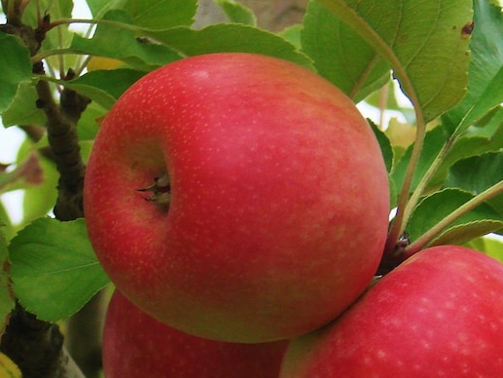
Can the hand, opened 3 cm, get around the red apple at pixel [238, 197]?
no

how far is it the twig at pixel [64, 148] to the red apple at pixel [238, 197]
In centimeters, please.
11.4 cm

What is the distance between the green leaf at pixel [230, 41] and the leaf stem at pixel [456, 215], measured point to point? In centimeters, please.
7.8 cm

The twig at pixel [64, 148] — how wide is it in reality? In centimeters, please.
0.9 cm

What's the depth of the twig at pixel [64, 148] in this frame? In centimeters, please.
43.7 cm

